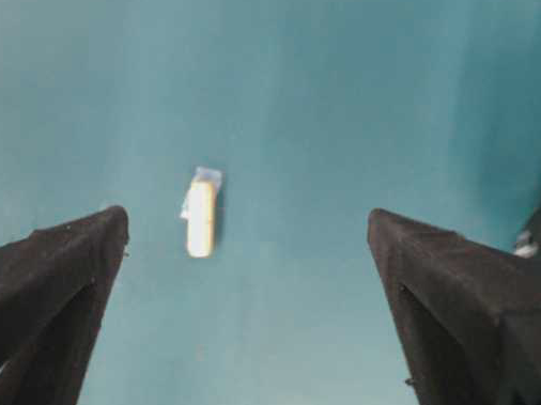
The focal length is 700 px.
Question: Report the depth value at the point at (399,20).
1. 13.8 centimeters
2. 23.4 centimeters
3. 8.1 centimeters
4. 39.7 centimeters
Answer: 2. 23.4 centimeters

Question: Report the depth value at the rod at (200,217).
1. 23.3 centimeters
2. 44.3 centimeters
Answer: 1. 23.3 centimeters

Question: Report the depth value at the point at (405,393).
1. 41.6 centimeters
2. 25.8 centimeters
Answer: 2. 25.8 centimeters

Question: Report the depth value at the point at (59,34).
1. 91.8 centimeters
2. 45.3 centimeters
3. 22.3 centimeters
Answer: 3. 22.3 centimeters

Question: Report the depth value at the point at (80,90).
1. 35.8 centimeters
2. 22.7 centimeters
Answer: 2. 22.7 centimeters

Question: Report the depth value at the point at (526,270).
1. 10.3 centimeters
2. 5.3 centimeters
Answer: 1. 10.3 centimeters

